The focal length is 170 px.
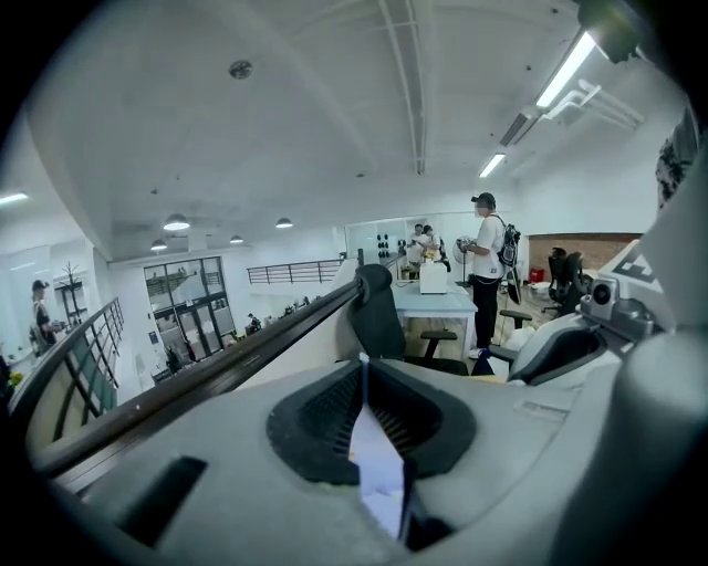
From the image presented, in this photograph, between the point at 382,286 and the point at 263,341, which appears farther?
the point at 382,286

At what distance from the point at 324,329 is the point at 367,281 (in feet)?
1.02

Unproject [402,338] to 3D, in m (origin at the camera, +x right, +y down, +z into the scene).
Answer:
(0.272, 0.398, 1.059)

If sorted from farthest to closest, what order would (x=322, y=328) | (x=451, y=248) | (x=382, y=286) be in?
1. (x=451, y=248)
2. (x=382, y=286)
3. (x=322, y=328)

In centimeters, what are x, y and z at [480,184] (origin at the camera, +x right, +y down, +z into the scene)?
(362.5, -290.0, 403.3)

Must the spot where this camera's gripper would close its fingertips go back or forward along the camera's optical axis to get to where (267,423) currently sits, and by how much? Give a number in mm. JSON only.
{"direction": "back", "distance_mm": 69}

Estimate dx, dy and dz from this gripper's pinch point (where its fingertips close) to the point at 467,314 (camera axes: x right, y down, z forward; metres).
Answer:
(0.821, 0.224, 1.056)

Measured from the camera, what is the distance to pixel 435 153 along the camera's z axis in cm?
336.7

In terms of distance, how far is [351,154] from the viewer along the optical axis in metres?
3.38

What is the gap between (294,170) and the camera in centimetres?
370.6

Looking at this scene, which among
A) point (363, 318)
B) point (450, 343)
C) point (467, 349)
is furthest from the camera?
point (450, 343)

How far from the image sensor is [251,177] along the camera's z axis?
3446 mm

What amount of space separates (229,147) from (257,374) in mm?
4084

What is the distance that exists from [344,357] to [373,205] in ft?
16.93

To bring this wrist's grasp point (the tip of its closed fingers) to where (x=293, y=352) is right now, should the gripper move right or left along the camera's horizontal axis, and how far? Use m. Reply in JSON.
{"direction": "left", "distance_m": 0.211}

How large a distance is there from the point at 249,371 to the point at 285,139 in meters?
3.87

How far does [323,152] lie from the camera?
10.390 ft

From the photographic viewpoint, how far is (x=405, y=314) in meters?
1.33

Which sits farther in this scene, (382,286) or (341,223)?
(341,223)

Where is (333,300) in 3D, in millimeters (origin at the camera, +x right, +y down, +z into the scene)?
(-138, 105, 822)

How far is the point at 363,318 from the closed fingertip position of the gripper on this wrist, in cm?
66.0

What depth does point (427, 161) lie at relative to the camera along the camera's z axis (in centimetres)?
382.2

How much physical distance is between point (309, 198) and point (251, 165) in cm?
242.8

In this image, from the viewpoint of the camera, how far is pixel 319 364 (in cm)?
57.6

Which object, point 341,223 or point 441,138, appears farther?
point 341,223

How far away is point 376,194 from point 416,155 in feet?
5.83

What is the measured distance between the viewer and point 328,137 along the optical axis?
2.70 metres
